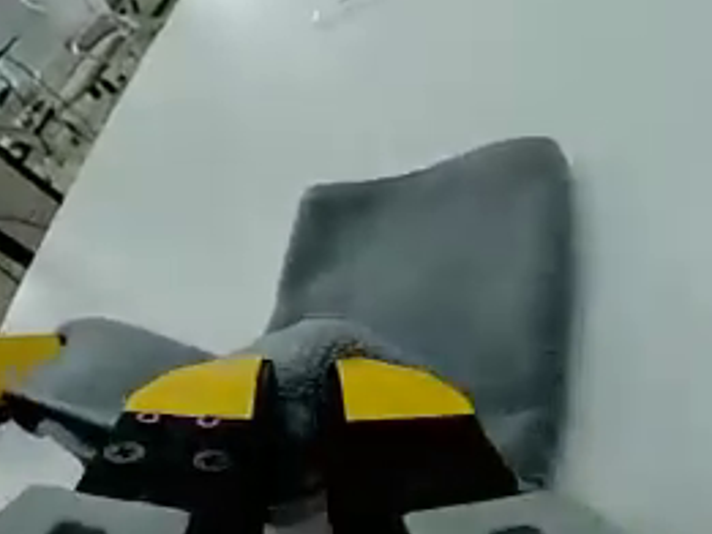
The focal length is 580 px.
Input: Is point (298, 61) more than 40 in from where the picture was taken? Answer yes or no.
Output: No.
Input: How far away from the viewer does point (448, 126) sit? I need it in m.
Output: 0.363 m.
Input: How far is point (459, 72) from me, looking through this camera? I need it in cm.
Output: 38.3 cm.
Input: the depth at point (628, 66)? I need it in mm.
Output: 289 mm.
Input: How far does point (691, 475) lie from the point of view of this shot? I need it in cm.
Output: 18.7 cm.
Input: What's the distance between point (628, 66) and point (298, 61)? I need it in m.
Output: 0.347 m.
